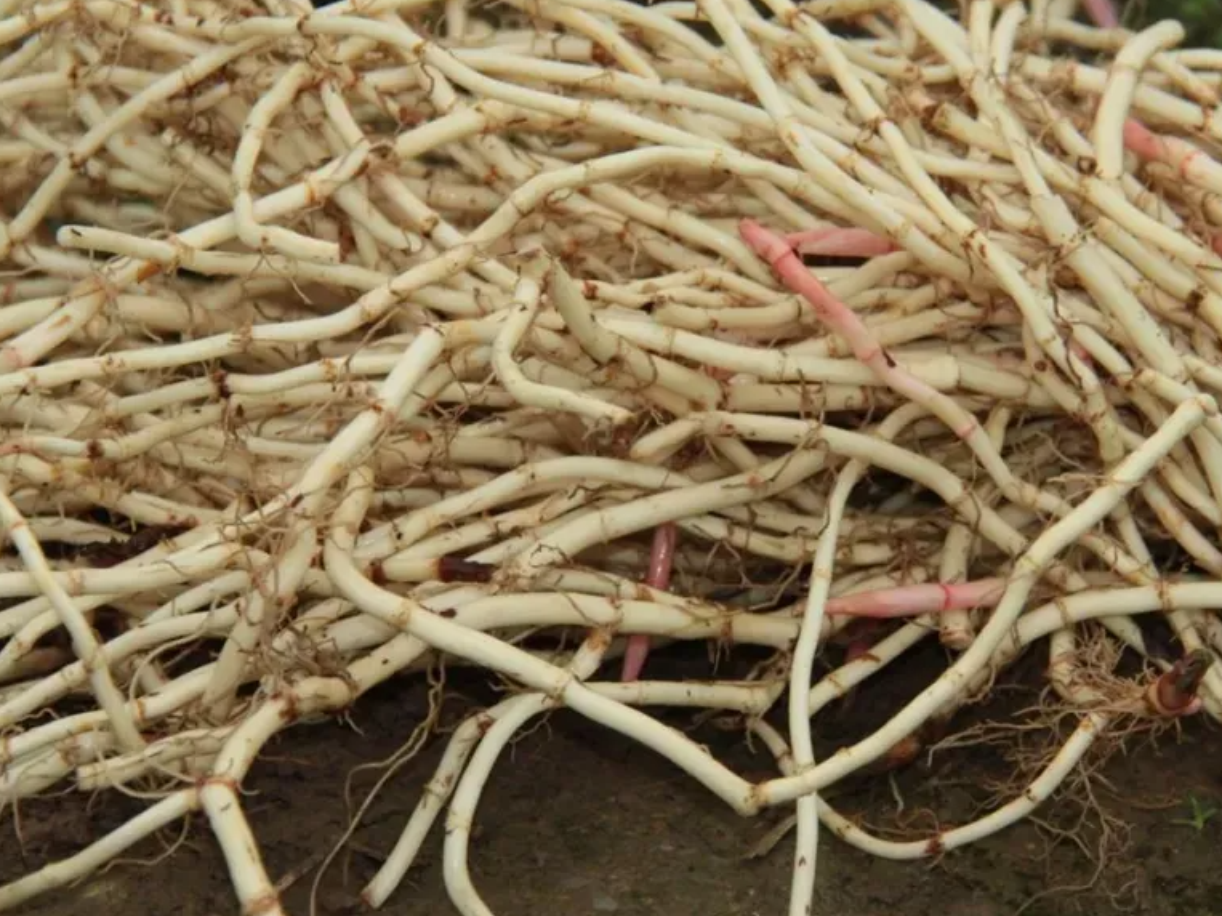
How long is the pink root segment at (833, 311) from one end to the other?
Options: 17 mm | 36 mm | 76 mm
36 mm
